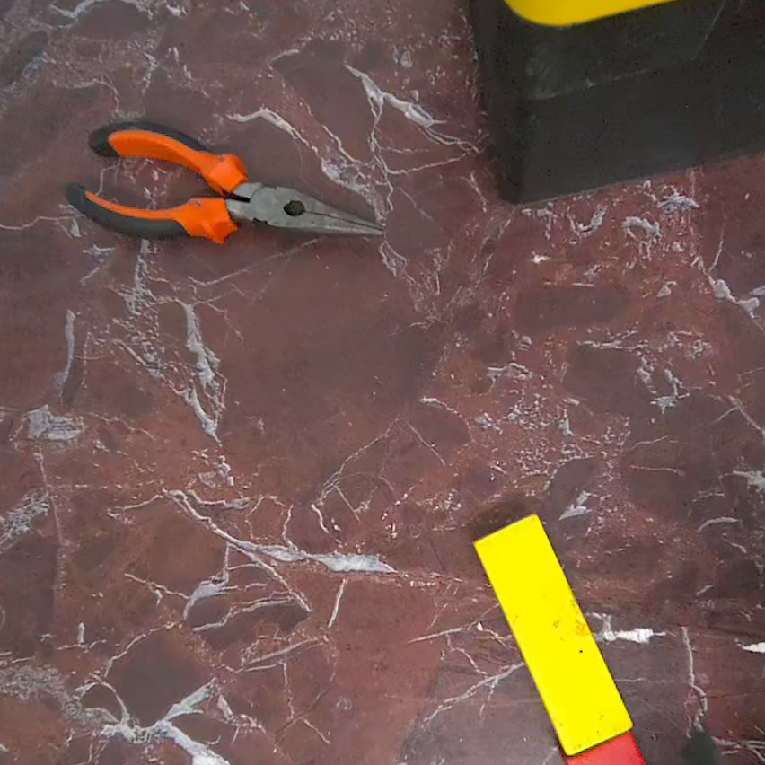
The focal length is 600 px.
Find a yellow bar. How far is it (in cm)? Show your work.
Position in the image: (567, 666)
Endpoints: (520, 649), (584, 621)
Span in pixels = √((584 − 520)² + (649 − 621)²) = 70 px
Physical span ≈ 2.9 cm
Depth = focal length × physical span / span in pixels = 600 × 2.9 / 70 = 24.9 cm
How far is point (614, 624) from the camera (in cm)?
26.7
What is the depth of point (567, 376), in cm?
28.2
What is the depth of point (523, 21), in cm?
16.4
